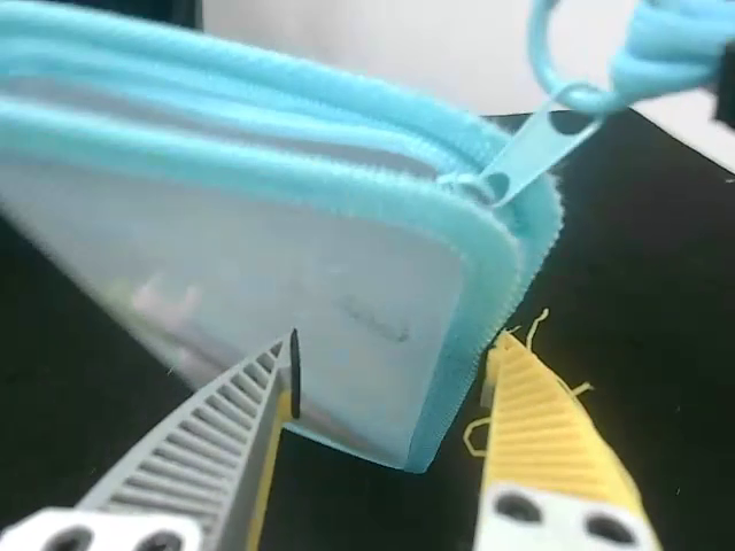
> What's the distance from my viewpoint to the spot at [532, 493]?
7.9 centimeters
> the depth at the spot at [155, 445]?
9.3 centimeters
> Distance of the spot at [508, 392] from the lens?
11.0 centimeters
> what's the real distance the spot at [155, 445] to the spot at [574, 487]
7.1 centimeters
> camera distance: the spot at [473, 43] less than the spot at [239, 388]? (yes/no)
No
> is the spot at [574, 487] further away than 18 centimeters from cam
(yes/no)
No
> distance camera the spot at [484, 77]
69.3 centimeters
